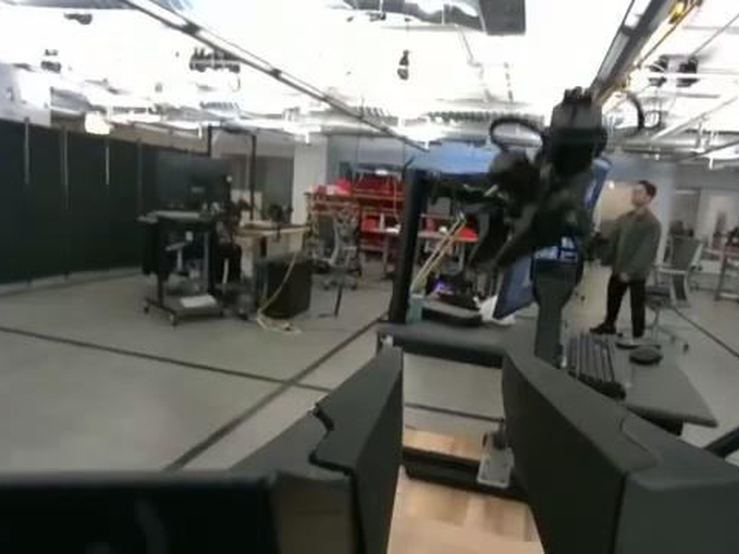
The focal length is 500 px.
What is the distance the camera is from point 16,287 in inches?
183.74

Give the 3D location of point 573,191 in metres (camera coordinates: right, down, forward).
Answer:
(0.223, -0.093, 0.529)

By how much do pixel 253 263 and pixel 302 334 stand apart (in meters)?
0.842

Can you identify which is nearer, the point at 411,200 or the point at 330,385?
the point at 411,200

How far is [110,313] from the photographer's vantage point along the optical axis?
14.033 feet

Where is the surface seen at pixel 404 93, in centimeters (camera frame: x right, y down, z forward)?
(35.9, -186.8, 506.4)

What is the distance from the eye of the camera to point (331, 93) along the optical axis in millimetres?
5212

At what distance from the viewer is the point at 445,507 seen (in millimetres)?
684

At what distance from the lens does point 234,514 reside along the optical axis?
0.036 meters

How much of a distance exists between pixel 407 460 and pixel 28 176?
195.15 inches

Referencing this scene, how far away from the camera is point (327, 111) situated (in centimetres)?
536.4

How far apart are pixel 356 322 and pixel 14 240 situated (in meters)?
3.070

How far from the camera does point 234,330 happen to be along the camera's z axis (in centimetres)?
404.6

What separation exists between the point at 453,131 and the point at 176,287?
310.1 centimetres

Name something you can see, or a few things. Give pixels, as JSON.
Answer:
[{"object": "person", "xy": [628, 254]}]

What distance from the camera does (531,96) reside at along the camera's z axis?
15.746 ft

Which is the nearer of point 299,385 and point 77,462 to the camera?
point 77,462

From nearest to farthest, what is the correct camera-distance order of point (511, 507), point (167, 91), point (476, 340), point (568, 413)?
point (568, 413) → point (511, 507) → point (476, 340) → point (167, 91)
